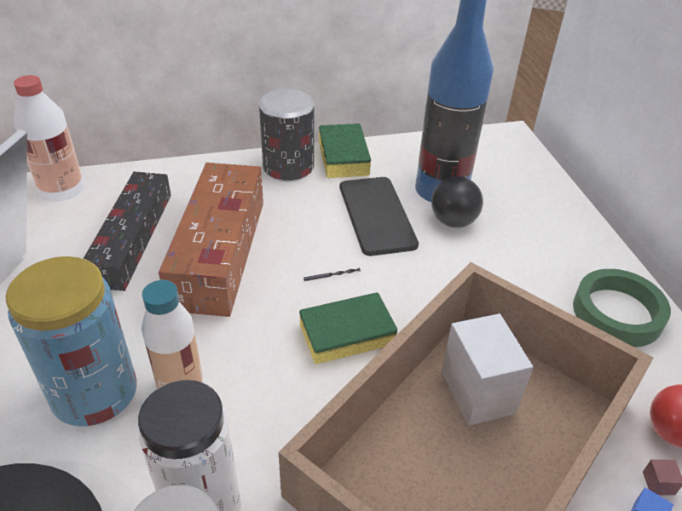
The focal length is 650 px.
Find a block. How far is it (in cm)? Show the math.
Location: (485, 369)
Edge pixels: (463, 321), (509, 415)
Span in pixels = sqrt((509 - 463)**2 + (415 - 321)**2) = 105 px
Physical span ~ 10.4 cm
Depth = focal length * physical span / span in pixels = 650 * 10.4 / 105 = 64.4 cm
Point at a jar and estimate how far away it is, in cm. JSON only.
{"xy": [72, 339], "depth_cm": 54.0}
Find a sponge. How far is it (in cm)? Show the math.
Location: (347, 327)
Edge pixels: (304, 337), (390, 316)
Span in pixels = sqrt((390 - 304)**2 + (337 - 316)**2) = 89 px
Physical span ~ 9.7 cm
Depth = focal length * physical span / span in pixels = 650 * 9.7 / 89 = 70.8 cm
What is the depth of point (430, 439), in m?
0.623
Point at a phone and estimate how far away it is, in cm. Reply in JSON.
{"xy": [378, 216], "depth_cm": 85.9}
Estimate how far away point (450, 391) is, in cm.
66.4
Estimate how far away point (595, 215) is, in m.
0.888
